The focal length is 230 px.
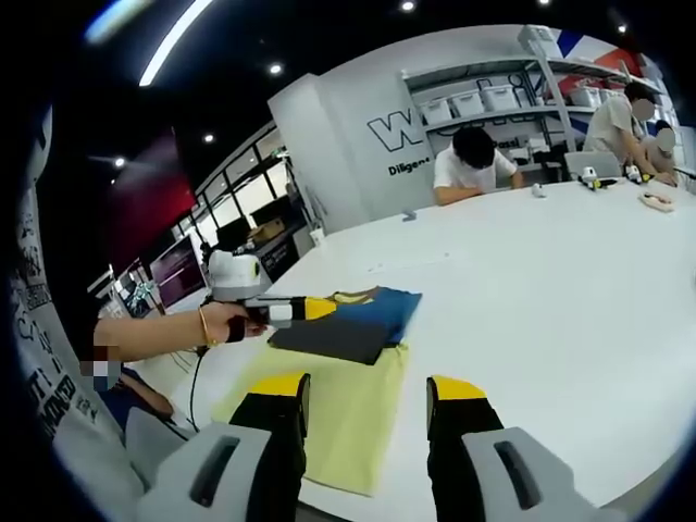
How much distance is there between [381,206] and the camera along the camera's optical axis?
287.9 centimetres

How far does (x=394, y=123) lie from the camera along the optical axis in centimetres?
231.8

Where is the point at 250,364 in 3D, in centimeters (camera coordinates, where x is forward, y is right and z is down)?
(47.0, -26.2, 22.0)

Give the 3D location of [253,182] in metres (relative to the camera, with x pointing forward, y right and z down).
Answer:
(3.742, -2.010, -1.695)

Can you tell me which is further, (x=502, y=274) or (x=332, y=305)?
(x=502, y=274)

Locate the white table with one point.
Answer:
[566, 295]

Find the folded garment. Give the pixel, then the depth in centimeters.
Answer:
(346,322), 48.6 centimeters

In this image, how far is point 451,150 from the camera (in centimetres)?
108.4

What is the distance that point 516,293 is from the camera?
0.355 m

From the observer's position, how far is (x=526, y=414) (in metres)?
0.173

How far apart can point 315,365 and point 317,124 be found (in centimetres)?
282.8

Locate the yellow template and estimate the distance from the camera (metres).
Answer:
[332, 418], 0.283 metres

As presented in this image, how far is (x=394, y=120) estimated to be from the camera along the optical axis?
7.530 ft

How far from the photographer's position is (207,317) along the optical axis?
0.891ft

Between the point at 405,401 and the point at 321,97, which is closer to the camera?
the point at 405,401

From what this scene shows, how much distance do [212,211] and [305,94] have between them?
3546mm

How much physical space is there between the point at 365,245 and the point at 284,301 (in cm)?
65.3

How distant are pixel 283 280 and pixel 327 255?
22.4 cm

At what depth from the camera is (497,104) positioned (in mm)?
1387
